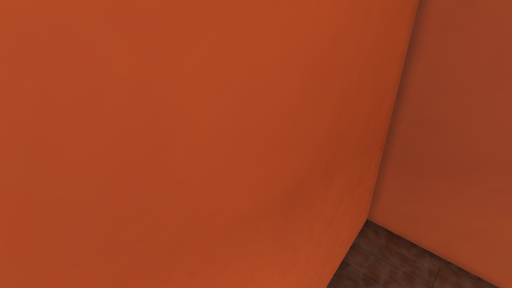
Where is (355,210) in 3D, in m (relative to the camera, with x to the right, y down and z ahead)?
(0.376, 0.251, 1.244)

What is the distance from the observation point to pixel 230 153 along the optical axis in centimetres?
39.4

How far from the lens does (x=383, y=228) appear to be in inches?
61.06

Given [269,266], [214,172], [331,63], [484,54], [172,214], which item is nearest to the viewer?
[172,214]

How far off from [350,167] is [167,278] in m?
0.642

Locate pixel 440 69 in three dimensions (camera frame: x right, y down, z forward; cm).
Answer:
(49.4, -20.0, 88.2)

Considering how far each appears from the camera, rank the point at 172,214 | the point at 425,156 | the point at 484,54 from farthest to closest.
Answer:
1. the point at 425,156
2. the point at 484,54
3. the point at 172,214

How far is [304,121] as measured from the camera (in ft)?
1.748

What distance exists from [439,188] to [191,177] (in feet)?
3.598

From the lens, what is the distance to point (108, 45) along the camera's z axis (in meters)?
0.221

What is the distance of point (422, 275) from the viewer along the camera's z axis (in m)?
1.391

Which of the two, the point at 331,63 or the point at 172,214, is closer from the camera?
the point at 172,214

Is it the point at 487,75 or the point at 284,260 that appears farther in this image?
the point at 487,75

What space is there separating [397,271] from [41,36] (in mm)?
1553

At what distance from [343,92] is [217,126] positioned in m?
0.353

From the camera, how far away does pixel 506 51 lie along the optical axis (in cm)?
75.8

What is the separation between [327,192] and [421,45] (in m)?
0.464

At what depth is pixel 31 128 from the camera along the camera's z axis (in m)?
0.202

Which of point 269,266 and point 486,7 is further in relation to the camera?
point 486,7

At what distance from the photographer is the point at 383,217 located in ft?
4.925

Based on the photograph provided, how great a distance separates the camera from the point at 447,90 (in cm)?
90.9

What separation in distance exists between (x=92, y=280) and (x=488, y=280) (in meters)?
1.567

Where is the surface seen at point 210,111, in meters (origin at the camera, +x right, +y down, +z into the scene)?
(-0.046, -0.033, 0.333)
